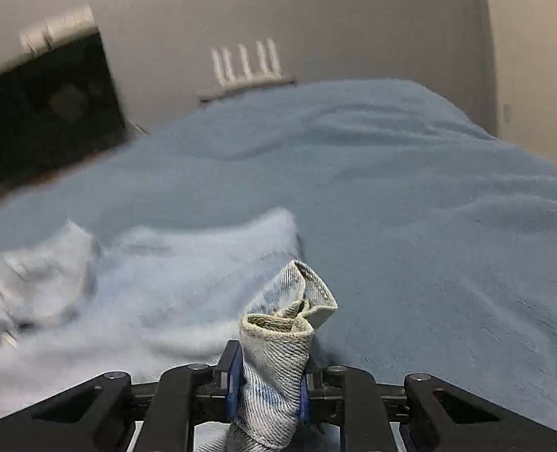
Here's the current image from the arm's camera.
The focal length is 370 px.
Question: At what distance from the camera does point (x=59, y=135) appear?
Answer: Estimated at 1509mm.

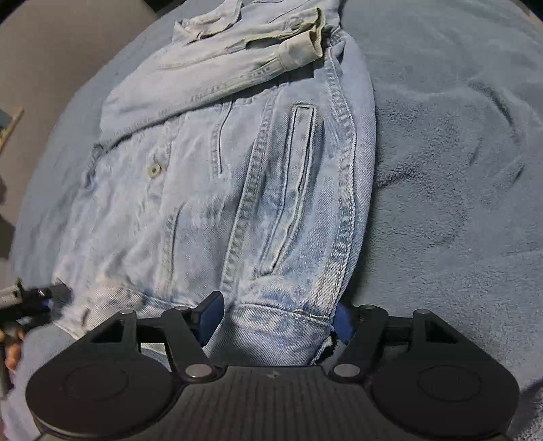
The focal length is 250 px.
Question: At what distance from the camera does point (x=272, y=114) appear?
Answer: Estimated at 204mm.

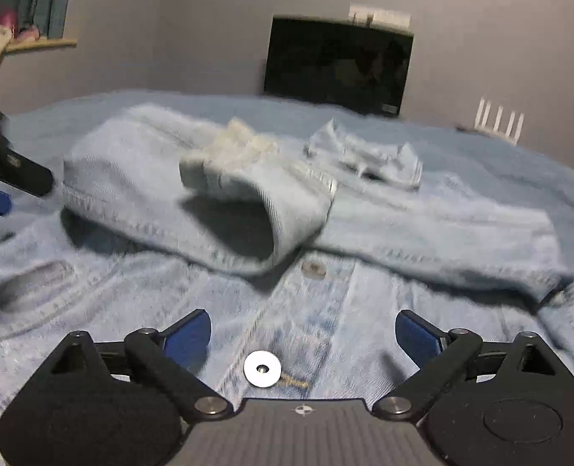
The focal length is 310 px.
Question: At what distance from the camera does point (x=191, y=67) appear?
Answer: Estimated at 1989mm.

